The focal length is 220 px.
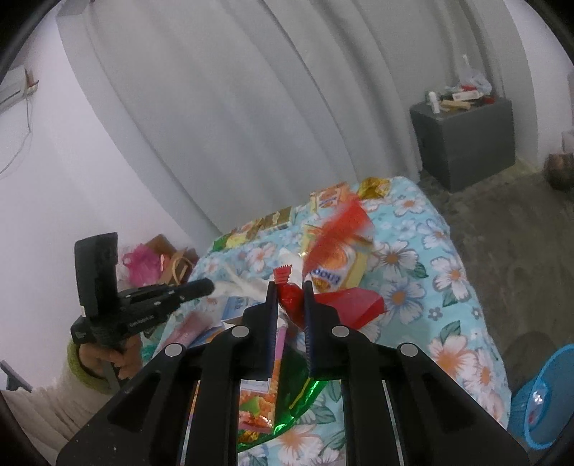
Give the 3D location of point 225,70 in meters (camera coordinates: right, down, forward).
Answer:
(-0.313, -0.785, 0.798)

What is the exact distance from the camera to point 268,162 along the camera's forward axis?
1105mm

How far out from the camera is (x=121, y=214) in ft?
3.438

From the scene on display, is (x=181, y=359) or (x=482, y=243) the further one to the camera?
(x=482, y=243)

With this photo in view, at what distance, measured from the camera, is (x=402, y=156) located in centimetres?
102.1

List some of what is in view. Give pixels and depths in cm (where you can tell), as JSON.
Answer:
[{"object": "red wrapper", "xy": [291, 299], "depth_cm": 11.9}, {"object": "blue bin", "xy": [545, 398]}]

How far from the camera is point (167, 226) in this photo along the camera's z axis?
115.7cm

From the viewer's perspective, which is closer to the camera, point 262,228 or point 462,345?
point 462,345

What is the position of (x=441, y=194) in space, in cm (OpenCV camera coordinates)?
(76.9, -21.6, 94.1)

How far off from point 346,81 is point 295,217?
762 mm

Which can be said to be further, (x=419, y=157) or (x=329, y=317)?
(x=419, y=157)

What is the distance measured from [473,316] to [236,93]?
114.4 centimetres

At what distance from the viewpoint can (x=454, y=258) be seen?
23.6 cm

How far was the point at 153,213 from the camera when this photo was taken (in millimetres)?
1099

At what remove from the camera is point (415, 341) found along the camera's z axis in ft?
0.594

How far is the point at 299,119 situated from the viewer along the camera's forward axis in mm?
949

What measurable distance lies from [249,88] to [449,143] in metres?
0.945

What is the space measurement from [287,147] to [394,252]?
91.4 centimetres
